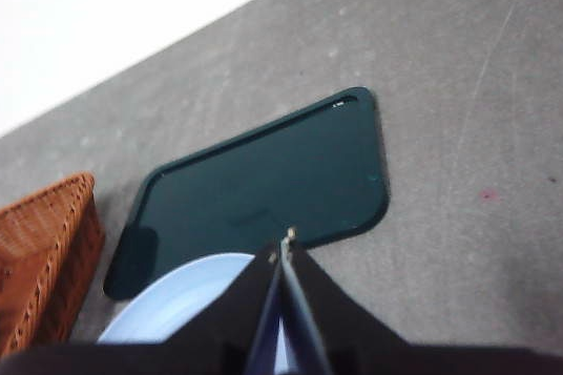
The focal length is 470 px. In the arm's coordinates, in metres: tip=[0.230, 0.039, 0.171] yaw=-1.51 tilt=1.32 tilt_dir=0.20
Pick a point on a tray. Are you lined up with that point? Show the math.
Tray: pixel (264, 183)
Where the gripper would land if it went straight down: below the image
Offset right in the image ≈ -0.093 m
Offset up in the image ≈ 0.232 m
Image right, in the arm's axes = (cos(yaw), sin(yaw)) = (cos(-1.51), sin(-1.51)) = (0.061, -0.998)
Image up, in the arm's axes = (-sin(yaw), cos(yaw)) = (0.998, 0.061)
Move = offset right · image right + offset up · image up = -0.093 · (0.061, -0.998) + 0.232 · (0.998, 0.061) = (0.226, 0.107) m
Target = tip + move = (0.230, 0.039) + (0.226, 0.107) = (0.456, 0.146) m
Distance to move = √(0.226² + 0.107²) = 0.250 m
Lined up (within 0.02 m)? 0.250 ≥ 0.02, so no
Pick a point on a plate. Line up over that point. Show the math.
Plate: pixel (184, 304)
Where the gripper would land if it went straight down: below the image
Offset right in the image ≈ -0.159 m
Offset up in the image ≈ 0.134 m
Image right, in the arm's axes = (cos(yaw), sin(yaw)) = (cos(-1.51), sin(-1.51)) = (0.061, -0.998)
Image up, in the arm's axes = (-sin(yaw), cos(yaw)) = (0.998, 0.061)
Move = offset right · image right + offset up · image up = -0.159 · (0.061, -0.998) + 0.134 · (0.998, 0.061) = (0.124, 0.167) m
Target = tip + move = (0.230, 0.039) + (0.124, 0.167) = (0.354, 0.206) m
Distance to move = √(0.124² + 0.167²) = 0.208 m
Lined up before moving (within 0.02 m)? 0.208 ≥ 0.02, so no
